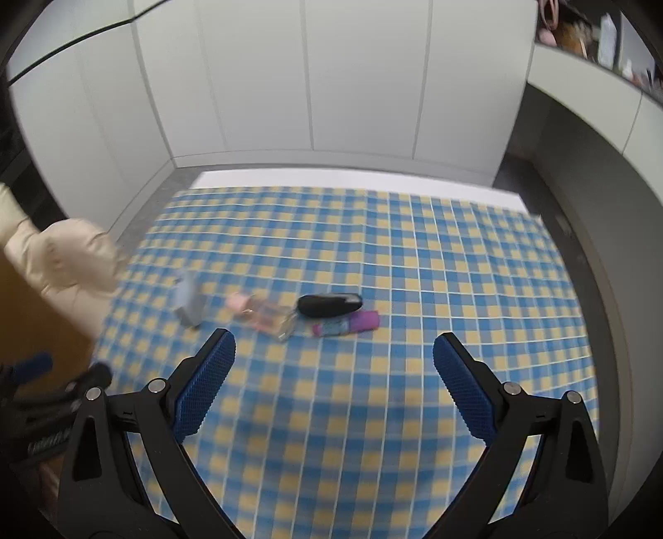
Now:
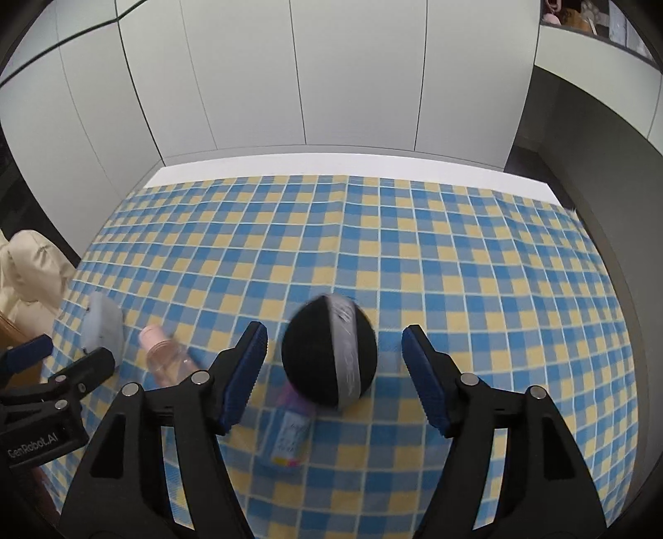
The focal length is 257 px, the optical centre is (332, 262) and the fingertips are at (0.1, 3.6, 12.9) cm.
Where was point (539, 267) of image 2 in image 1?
[505, 275]
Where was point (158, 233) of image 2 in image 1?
[221, 226]
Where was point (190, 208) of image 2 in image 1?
[246, 208]
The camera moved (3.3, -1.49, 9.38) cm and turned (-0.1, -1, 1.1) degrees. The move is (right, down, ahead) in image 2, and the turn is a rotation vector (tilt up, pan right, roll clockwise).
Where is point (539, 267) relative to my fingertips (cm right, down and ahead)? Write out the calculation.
Match in image 1: (505, 275)
Lens distortion: too large to triangulate
Estimated depth ≈ 15.9 cm
Right of the camera ≈ 16.9 cm
Down from the camera ≈ 0.4 cm
From the fingertips = (right, down, depth) - fingertips = (16.9, 0.4, 15.9) - (0.1, 3.6, 12.9) = (16.8, -3.2, 3.0) cm
Between the fingers? no
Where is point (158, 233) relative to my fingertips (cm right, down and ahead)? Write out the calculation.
Match in image 1: (221, 226)
Lens distortion: too large to triangulate
Estimated depth ≈ 20.1 cm
Right of the camera ≈ -16.6 cm
Down from the camera ≈ -2.7 cm
From the fingertips = (right, down, depth) - fingertips = (-16.6, -2.7, 20.1) - (0.1, 3.6, 12.9) = (-16.7, -6.3, 7.2) cm
Between the fingers? no
